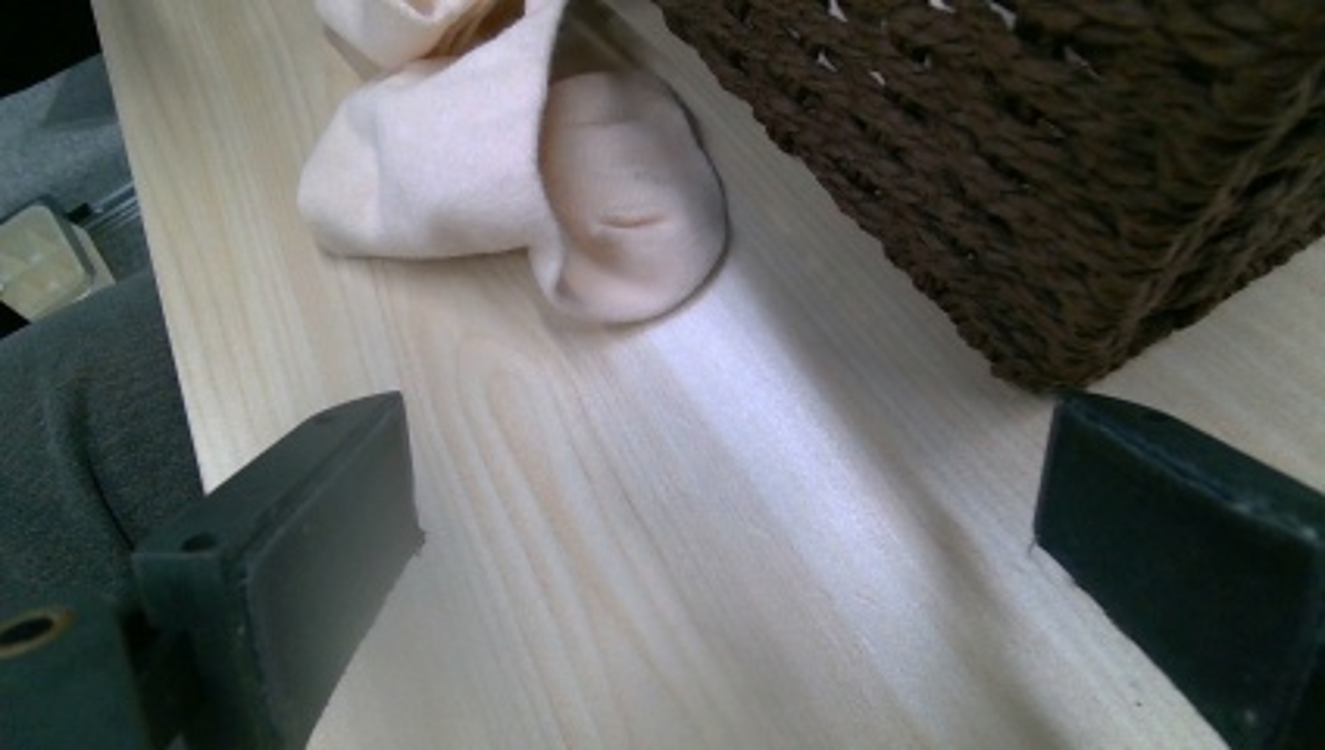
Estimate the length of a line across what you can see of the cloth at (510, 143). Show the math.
True span ≈ 9.9 cm
Edge pixels: (344, 100), (719, 197)
Span in pixels = √((719 - 344)² + (197 - 100)²) = 387 px
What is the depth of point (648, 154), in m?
0.180
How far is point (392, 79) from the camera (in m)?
0.167
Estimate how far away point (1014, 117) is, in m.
0.100
